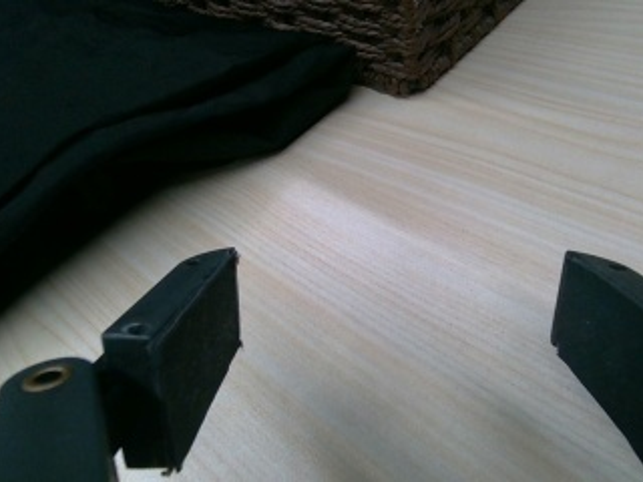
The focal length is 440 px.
| the spot at pixel (155, 298)/the cloth near (79, 121) farther from lens | The cloth near (79, 121) |
| depth to the spot at pixel (471, 310) | 0.130 m |
| closest to lens, the spot at pixel (555, 99) or the spot at pixel (75, 366) | The spot at pixel (75, 366) |
| the spot at pixel (370, 366) depth value | 0.125 m |
| the spot at pixel (155, 384) z-depth | 0.066 m |
| depth to the spot at pixel (306, 175) | 0.182 m |
